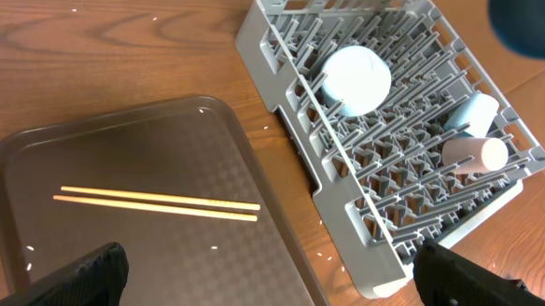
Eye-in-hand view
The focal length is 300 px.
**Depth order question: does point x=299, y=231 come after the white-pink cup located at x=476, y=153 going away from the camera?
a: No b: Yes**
a: No

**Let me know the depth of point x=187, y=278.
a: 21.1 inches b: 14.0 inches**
b: 14.0 inches

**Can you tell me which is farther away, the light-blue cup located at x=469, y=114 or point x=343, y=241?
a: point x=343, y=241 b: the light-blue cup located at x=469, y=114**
b: the light-blue cup located at x=469, y=114

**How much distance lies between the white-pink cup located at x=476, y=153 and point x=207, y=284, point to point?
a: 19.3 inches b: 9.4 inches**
a: 19.3 inches

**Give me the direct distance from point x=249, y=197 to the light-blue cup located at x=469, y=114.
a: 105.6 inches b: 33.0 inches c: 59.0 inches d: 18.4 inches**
d: 18.4 inches

